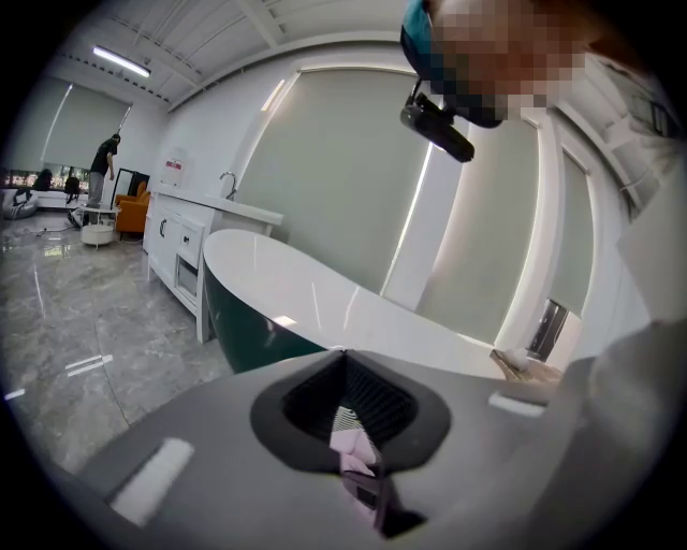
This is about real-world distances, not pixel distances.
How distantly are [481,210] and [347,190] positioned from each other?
942 mm

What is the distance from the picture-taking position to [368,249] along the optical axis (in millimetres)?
1058

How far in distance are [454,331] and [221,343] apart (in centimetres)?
129.5

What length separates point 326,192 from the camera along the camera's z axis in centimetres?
107.8

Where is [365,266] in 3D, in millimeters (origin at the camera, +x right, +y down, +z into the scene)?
(113, -39, 1072)

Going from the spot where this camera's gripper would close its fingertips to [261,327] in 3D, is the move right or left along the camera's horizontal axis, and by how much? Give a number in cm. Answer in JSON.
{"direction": "left", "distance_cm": 17.1}

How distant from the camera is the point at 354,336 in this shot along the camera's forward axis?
84.7cm

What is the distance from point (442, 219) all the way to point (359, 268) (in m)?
0.597

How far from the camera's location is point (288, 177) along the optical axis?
112.9cm

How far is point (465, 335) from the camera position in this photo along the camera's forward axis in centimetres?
98.7

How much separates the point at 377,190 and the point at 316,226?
1.601 ft

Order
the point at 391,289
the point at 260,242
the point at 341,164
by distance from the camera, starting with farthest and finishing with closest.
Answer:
the point at 341,164
the point at 391,289
the point at 260,242

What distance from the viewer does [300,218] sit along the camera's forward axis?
1137 mm

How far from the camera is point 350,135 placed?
3.285ft

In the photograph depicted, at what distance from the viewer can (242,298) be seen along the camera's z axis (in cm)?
27.4

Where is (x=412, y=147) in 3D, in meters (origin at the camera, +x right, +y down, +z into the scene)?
(0.449, -0.878, 0.925)

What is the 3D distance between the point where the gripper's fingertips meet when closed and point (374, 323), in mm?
789

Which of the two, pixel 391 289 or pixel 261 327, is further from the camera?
pixel 391 289

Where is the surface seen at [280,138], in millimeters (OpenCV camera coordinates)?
(-594, -1183, 1115)

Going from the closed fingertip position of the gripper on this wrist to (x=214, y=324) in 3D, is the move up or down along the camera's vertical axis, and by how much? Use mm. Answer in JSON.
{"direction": "down", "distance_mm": 78}

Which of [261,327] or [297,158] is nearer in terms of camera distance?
[261,327]

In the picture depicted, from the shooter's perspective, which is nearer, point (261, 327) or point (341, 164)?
point (261, 327)

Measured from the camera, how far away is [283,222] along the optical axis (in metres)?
1.166

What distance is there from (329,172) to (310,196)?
21.9 cm

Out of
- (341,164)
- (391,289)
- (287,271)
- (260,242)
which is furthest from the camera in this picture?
(341,164)

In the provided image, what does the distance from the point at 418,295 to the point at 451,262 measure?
355 millimetres

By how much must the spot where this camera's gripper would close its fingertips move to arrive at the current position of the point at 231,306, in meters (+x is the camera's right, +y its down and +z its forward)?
(-0.239, 0.014, 0.166)
